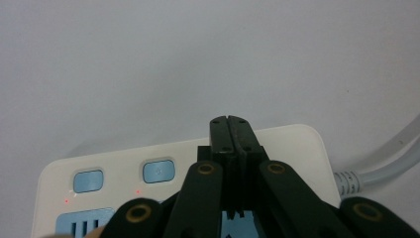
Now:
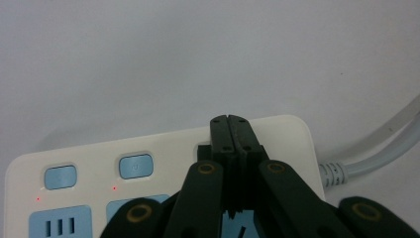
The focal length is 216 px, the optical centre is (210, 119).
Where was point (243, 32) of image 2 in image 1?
[255, 55]
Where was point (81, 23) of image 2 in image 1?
[112, 50]
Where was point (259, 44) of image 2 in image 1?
[269, 65]
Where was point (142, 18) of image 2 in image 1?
[165, 45]
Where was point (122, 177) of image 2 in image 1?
[145, 181]
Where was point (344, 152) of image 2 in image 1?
[357, 163]
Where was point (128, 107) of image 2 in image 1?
[150, 122]
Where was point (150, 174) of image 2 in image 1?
[171, 178]
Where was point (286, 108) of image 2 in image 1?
[298, 122]
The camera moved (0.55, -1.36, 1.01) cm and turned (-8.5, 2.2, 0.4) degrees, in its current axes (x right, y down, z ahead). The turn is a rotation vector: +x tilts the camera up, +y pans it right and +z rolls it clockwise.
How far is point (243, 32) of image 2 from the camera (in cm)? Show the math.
Same point in image 1: (255, 55)
Lens distortion: small
With the camera's turn undone = (255, 55) rotated by (8.5, -2.2, -0.4) degrees = (248, 19)
Disparity in y = 19 - 32 = -13 px
Pixels from centre = 19 - 119 = -100 px
Depth = (focal length * move down - pixels from centre * move ahead) / disparity = (216 * (-1.36) - (-100) * 1.01) / (-13) = (-293.76 - (-101)) / (-13) = -192.76 / (-13) = 14.8 cm
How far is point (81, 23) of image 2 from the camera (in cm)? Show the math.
Same point in image 1: (112, 50)
Lens distortion: small
With the camera's turn undone = (112, 50) rotated by (8.5, -2.2, -0.4) degrees = (95, 12)
Disparity in x = 95 - 81 = 14 px
Pixels from centre = 95 - 210 = -115 px
Depth = (focal length * move right - pixels from centre * move ahead) / disparity = (216 * 0.55 - (-115) * 1.01) / 14 = (118.8 - (-116.15)) / 14 = 234.95 / 14 = 16.8 cm
